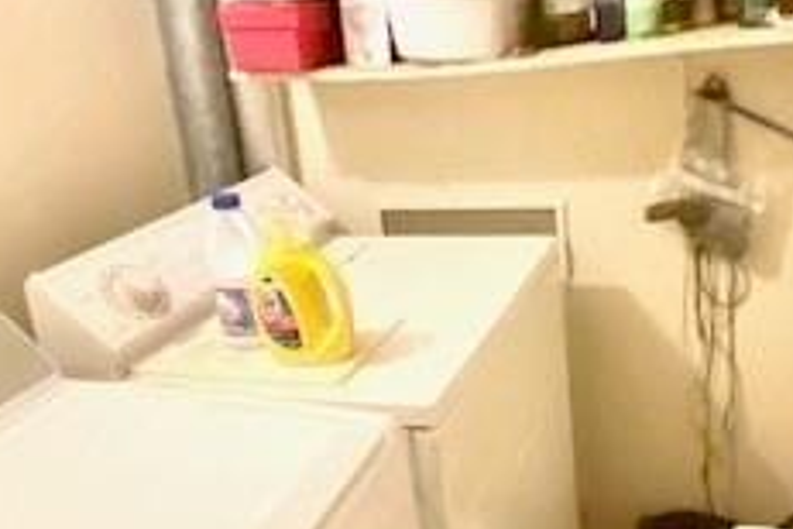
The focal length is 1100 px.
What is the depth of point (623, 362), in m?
2.181
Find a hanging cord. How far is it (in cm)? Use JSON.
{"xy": [715, 365], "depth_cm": 213.2}
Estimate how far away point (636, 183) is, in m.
2.045
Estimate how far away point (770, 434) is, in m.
2.146
